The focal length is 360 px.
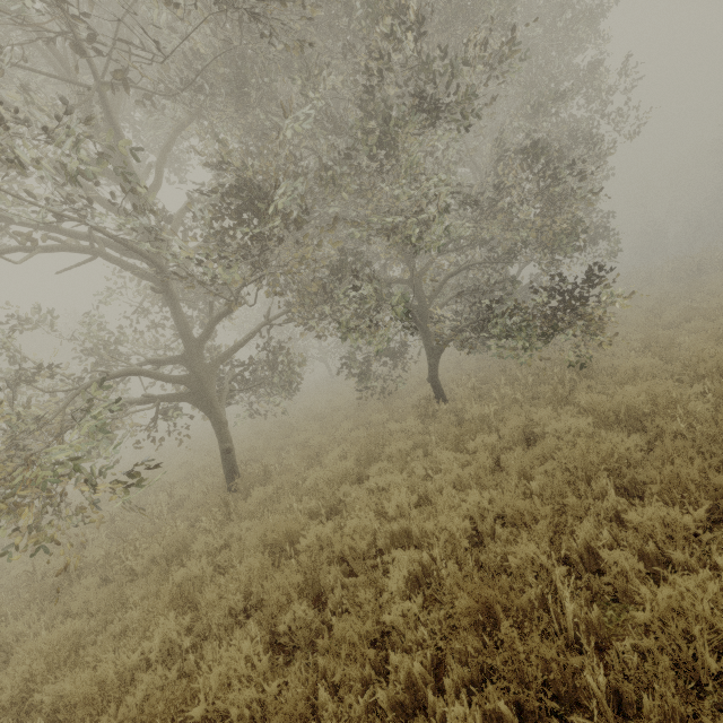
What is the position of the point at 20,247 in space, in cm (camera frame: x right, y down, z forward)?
(-665, -222, 706)

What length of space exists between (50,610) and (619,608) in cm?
793

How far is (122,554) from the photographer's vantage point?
6.76m

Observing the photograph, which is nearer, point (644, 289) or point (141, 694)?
point (141, 694)

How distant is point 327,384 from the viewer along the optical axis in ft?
92.2

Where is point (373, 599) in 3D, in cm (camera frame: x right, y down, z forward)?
(12, 247, 375)

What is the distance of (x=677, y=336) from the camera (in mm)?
10516

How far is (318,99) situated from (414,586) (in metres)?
7.57

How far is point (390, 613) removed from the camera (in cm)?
388

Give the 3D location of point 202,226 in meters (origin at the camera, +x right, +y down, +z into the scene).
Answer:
(-2.67, -2.27, 6.09)

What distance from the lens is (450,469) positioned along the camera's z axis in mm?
6523

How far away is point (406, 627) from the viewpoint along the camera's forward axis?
11.4 ft

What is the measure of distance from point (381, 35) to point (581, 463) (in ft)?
23.7

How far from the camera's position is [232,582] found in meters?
4.86

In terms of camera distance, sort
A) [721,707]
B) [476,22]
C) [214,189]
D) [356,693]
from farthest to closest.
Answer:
[476,22] → [214,189] → [356,693] → [721,707]

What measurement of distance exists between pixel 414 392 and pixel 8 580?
40.0 ft

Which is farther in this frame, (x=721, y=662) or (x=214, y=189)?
(x=214, y=189)

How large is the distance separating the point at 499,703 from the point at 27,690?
16.9 feet

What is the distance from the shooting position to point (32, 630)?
17.5ft

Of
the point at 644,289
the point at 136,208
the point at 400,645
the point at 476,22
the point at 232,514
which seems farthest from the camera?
the point at 644,289

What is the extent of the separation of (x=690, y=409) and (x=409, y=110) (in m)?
6.50

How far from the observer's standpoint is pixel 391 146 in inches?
260

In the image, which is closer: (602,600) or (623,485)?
(602,600)
